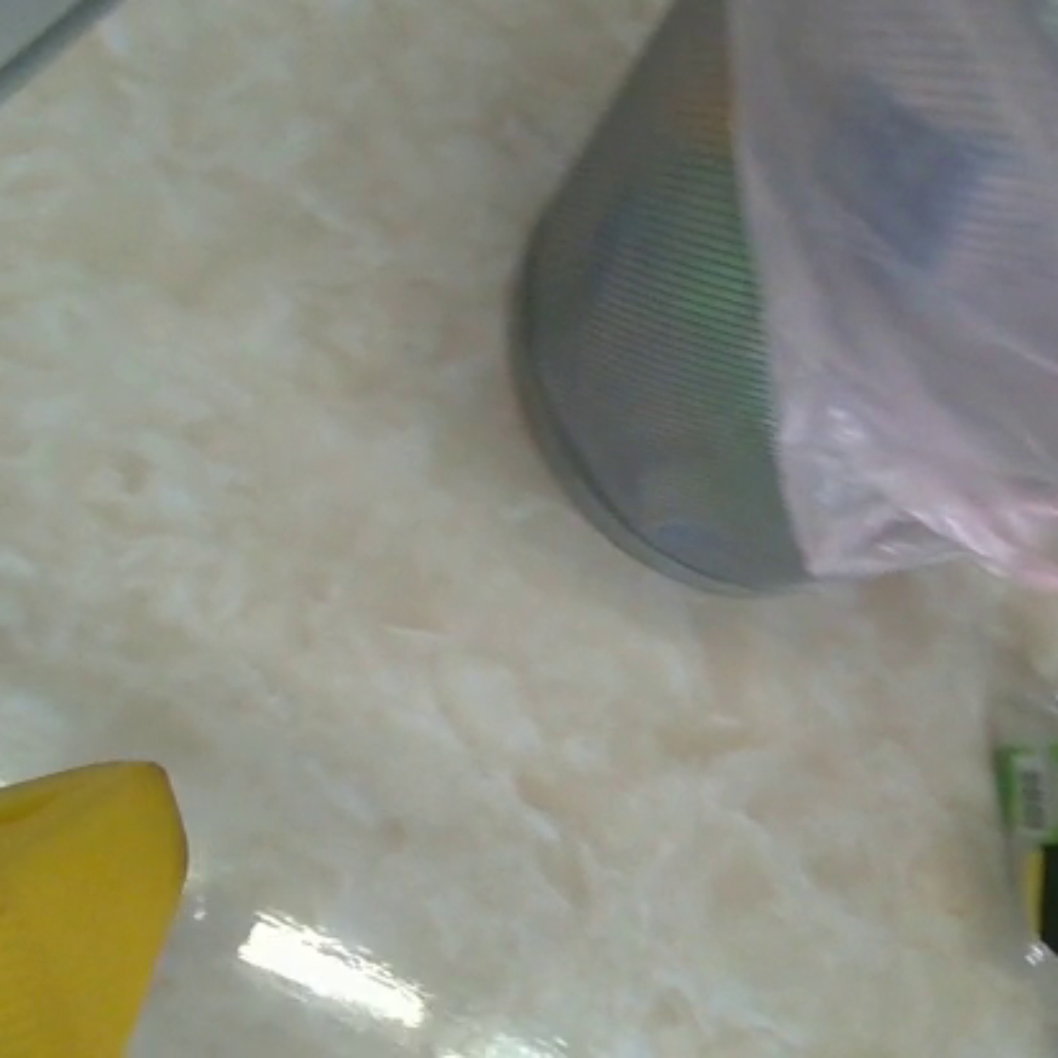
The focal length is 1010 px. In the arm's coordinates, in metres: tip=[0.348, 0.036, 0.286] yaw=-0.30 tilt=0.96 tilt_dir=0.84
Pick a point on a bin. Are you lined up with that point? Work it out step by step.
Bin: pixel (642, 343)
Going straight down, the gripper lands at: (231, 838)
Gap right in the image ≈ 0.083 m
Gap up in the image ≈ 0.147 m
Image right, in the arm's axes = (cos(yaw), sin(yaw)) = (cos(-0.30), sin(-0.30)) = (0.955, -0.296)
Image up, in the arm's axes = (-sin(yaw), cos(yaw)) = (0.296, 0.955)
Move = gap right * image right + gap up * image up = 0.083 * (0.955, -0.296) + 0.147 * (0.296, 0.955) = (0.123, 0.116) m
Target = tip + move = (0.348, 0.036) + (0.123, 0.116) = (0.471, 0.152) m
Distance to move = sqrt(0.123^2 + 0.116^2) = 0.169 m
Lined up (within 0.02 m)? 0.169 >= 0.02, so no
